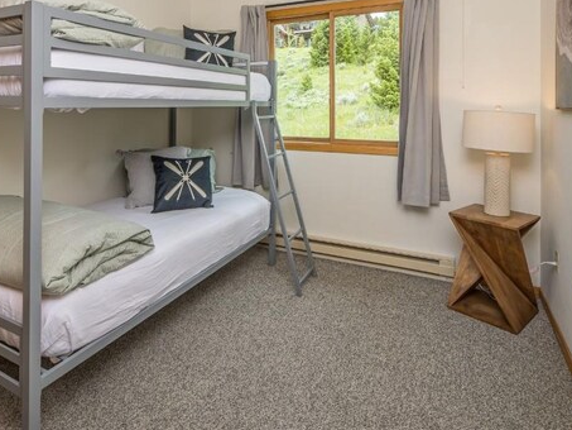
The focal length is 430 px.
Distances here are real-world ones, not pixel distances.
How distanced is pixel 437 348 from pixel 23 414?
1850 millimetres

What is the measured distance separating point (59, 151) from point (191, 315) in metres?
1.31

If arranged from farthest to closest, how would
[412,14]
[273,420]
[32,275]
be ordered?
[412,14] → [273,420] → [32,275]

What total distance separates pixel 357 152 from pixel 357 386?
6.43 ft

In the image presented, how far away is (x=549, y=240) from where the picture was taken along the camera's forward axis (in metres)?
2.63

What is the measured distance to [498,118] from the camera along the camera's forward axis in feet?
8.39

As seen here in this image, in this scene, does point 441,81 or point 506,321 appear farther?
point 441,81

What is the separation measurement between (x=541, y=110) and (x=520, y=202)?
1.95ft

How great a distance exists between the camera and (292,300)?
281 centimetres

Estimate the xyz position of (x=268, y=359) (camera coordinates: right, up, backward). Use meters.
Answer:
(-0.09, -0.71, -2.12)

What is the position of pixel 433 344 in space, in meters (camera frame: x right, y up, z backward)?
(0.76, -0.67, -2.29)

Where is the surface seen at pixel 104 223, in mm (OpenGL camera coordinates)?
(-755, -34, -1771)

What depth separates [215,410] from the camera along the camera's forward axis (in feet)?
5.68

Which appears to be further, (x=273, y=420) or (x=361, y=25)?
(x=361, y=25)

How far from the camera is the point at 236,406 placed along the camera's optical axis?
5.78 feet

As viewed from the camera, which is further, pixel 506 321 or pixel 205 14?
pixel 205 14

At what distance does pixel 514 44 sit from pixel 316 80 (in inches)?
55.7

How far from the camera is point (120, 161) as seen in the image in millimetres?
3148

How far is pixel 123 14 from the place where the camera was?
1676 millimetres

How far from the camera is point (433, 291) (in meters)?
3.00

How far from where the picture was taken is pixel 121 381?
6.21 feet

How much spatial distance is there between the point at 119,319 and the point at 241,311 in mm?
1013

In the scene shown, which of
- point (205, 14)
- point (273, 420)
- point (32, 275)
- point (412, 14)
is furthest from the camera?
point (205, 14)
